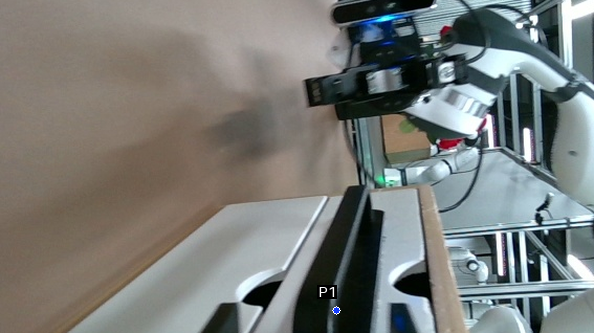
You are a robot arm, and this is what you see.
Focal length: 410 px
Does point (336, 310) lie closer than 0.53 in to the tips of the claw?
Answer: nope
